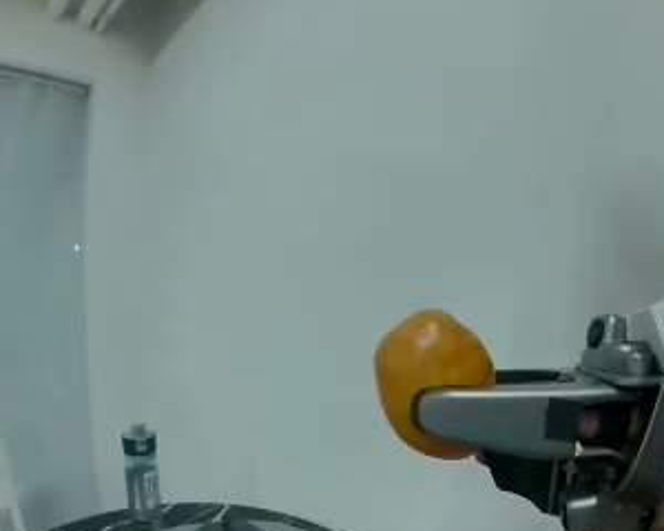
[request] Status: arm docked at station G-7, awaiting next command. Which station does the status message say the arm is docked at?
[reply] Station G-7
[request] Which has the larger depth value, point x=171, y=167 or the food at pixel x=430, y=379? Use a full sentence.
[reply] Comparing point x=171, y=167 with the food at pixel x=430, y=379, the object at greater depth is point x=171, y=167.
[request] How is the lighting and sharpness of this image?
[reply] The image is rather dim and slightly soft, with a cool bluish-green tint.
[request] Which one's nearer, point x=83, y=160 or point x=322, y=297? Use a full sentence.
[reply] Looking at point x=83, y=160 and point x=322, y=297, what sits nearer the lens is point x=322, y=297.
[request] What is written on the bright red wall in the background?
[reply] The wall isn't red; it is a plain pale wall with no writing visible on it.
[request] Tell me how far into the scene point x=122, y=397 sits, measured from the camera. I need it in millimeters. Use a full sentence.
[reply] By my estimate, point x=122, y=397 is 1105 mm from the camera.
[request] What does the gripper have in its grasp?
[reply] An orange, rounded fruit-like object
